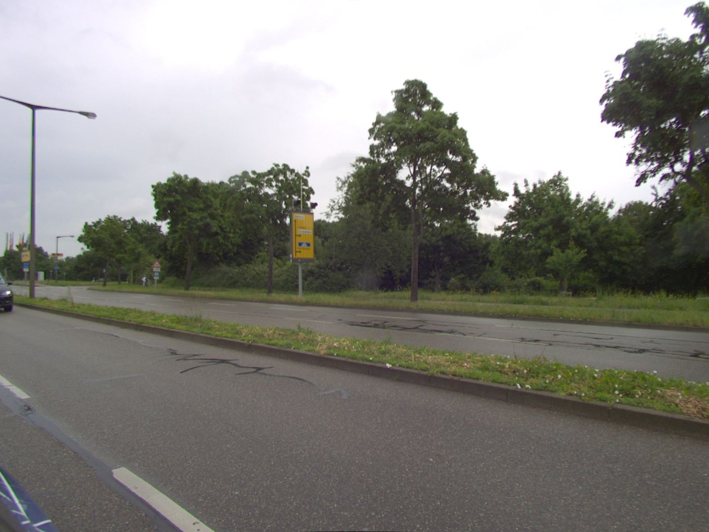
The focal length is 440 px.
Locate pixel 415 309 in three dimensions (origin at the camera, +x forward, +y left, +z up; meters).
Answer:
(20.43, -2.85, -1.93)

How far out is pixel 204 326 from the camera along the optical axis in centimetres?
1027

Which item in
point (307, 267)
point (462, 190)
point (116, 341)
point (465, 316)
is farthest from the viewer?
point (307, 267)

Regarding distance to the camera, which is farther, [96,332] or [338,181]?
[338,181]

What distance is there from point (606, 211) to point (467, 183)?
19964 millimetres

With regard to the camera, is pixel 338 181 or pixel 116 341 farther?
pixel 338 181

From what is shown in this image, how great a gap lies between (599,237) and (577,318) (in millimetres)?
22327

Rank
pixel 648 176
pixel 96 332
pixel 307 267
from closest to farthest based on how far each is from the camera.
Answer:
pixel 96 332
pixel 648 176
pixel 307 267

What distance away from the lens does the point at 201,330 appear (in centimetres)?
980

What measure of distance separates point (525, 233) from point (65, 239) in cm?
7277

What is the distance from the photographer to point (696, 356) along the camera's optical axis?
791 centimetres

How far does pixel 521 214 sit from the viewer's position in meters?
37.6

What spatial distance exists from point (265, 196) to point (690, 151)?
2227 centimetres

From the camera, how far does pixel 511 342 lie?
9.93 metres

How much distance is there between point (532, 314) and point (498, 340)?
25.7ft

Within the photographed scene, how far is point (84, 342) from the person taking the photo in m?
9.65

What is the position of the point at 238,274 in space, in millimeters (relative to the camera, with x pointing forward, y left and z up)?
(45153, 11812, -842)

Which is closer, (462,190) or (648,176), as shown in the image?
(648,176)

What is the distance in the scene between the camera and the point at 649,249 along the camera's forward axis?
36.2 m

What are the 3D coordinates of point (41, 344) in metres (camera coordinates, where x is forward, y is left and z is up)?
(9.52, 6.71, -1.63)

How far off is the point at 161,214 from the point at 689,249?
40456 mm

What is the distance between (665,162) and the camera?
52.0 feet

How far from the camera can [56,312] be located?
54.0 ft
